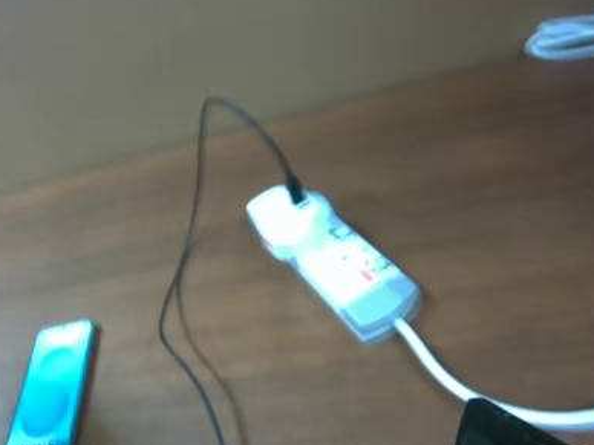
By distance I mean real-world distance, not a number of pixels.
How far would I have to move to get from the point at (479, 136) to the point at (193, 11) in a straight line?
14.2in.
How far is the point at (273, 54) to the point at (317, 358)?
15.7in.
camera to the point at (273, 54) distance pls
25.3in.
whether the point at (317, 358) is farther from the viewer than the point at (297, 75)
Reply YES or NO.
NO.
